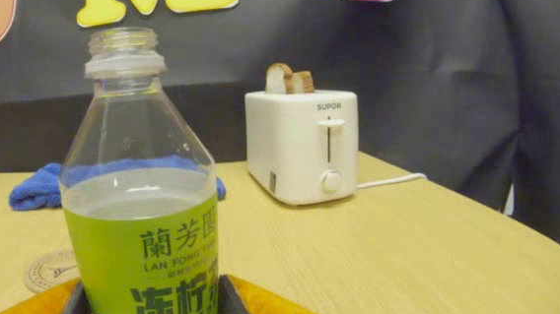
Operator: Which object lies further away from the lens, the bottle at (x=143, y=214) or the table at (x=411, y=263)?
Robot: The table
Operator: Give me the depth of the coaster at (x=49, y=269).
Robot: Around 22.9cm
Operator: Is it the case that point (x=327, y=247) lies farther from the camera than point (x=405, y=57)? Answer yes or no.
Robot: No
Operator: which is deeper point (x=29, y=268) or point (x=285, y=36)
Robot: Point (x=285, y=36)
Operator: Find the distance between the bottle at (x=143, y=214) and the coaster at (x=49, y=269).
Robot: Around 24.2cm
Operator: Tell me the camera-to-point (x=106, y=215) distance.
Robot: Around 9.1cm
